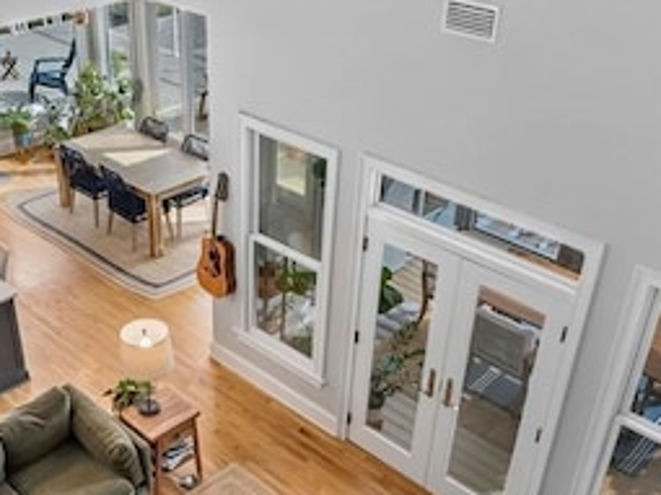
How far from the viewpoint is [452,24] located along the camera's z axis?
14.3 feet

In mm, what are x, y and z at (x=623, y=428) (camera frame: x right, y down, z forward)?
(1552, 978, 4633)

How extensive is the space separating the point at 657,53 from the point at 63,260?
6.30 m

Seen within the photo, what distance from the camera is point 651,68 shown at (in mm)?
3781

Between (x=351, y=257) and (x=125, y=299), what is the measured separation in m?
3.16

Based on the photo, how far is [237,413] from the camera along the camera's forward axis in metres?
6.42

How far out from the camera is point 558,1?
3.96 metres

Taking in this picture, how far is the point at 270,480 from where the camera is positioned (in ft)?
19.0

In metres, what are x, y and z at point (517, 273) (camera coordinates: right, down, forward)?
(1.00, 0.15, 4.68)

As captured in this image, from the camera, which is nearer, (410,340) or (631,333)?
(631,333)

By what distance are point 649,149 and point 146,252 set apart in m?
5.75

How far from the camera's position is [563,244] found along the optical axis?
14.7 ft

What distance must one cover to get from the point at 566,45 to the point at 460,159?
0.84 metres

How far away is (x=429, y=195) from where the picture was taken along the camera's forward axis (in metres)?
5.02

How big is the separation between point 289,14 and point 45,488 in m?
3.30

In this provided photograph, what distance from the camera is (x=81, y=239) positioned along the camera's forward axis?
8.80 metres

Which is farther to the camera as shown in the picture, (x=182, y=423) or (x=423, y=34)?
(x=182, y=423)

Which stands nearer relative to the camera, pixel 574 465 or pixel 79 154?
pixel 574 465

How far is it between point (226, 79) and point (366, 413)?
251cm

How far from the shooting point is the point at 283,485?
18.9ft

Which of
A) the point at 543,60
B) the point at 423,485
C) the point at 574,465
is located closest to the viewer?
the point at 543,60

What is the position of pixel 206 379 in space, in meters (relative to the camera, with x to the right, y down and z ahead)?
(-1.02, 1.08, 6.76)

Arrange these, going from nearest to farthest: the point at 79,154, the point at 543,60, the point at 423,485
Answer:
1. the point at 543,60
2. the point at 423,485
3. the point at 79,154
